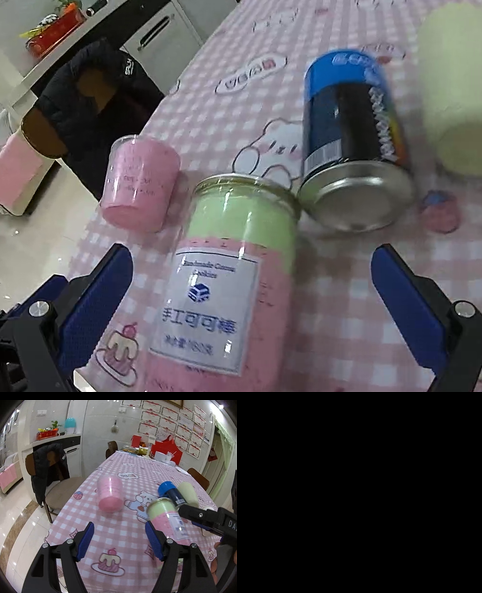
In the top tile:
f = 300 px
does the spot at pixel x=37, y=305 sit closer to the lens than the blue can at x=354, y=137 does
=> yes
Camera-to-pale green cup at x=471, y=90 range, in millimetres? No need to be exact. Answer in a sentence.
=> The camera is 113 mm from the pale green cup at x=471, y=90.
which is nearer, the green-and-pink labelled jar at x=224, y=313 or the spot at pixel x=191, y=69
Tell me briefly.
=> Closer: the green-and-pink labelled jar at x=224, y=313
How far back from the lens is the spot at pixel x=226, y=120, in millimetres? No need to be exact. Tell me briefly.
=> Somewhere near 309 mm.
Could you check if the spot at pixel x=463, y=71 is closer to the camera than 50 mm?
=> no
For the log: distance between the pale green cup at x=471, y=90 and the blue can at x=354, y=137, in millimetres? No need to be exact. Tell me briefly.
=> About 71 mm apart.
